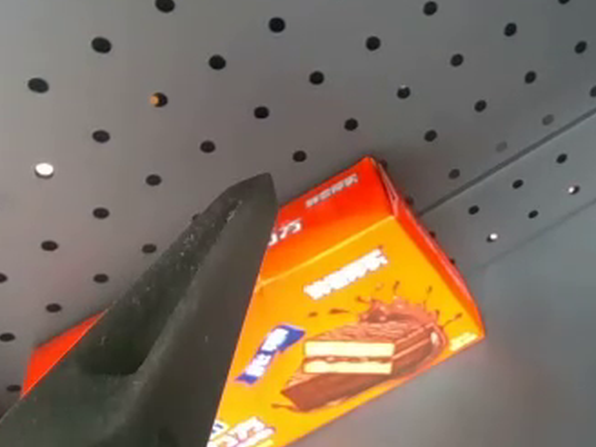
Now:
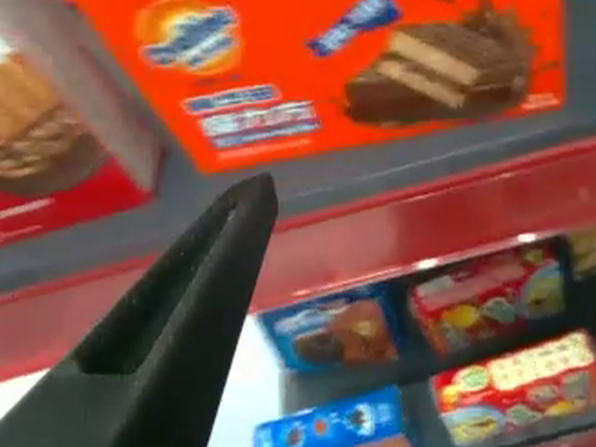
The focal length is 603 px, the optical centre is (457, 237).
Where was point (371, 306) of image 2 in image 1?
out of view
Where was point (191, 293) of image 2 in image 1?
on the gripper
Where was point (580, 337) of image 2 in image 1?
out of view
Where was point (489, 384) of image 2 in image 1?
out of view
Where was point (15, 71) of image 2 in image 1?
out of view
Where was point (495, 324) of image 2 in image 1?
out of view
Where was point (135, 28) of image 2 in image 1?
out of view
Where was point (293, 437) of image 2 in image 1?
out of view
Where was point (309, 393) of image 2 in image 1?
out of view
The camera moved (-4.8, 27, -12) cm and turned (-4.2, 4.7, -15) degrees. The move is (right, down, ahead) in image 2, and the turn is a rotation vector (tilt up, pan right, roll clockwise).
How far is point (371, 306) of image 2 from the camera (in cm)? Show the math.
Match in image 1: out of view, so can't triangulate
Depth: about 58.0 cm
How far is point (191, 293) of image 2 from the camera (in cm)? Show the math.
Match in image 1: it moves with the camera, so can't triangulate
Depth: about 9.4 cm
